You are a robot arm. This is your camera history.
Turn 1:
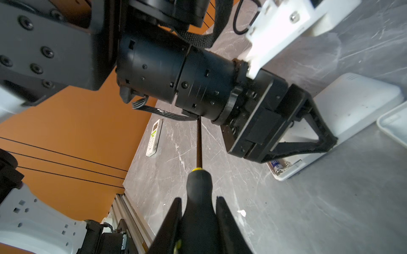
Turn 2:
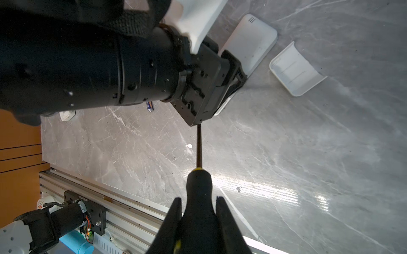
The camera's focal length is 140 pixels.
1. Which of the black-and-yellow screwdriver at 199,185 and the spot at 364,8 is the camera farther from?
The farther one is the spot at 364,8.
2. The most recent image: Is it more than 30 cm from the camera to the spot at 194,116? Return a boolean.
False
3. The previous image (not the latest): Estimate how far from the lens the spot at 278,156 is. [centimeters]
13.0 cm.
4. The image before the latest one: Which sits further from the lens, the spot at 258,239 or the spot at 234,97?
It would be the spot at 258,239.
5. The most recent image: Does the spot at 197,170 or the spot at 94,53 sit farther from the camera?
Probably the spot at 197,170.
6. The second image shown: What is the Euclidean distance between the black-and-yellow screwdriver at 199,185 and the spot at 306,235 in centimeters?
Just about 19.6 cm.
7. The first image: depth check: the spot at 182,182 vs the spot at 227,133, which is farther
I think the spot at 182,182.
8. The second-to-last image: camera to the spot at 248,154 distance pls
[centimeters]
Around 12.2 cm.
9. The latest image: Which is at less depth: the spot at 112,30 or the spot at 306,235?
It looks like the spot at 112,30 is nearer.
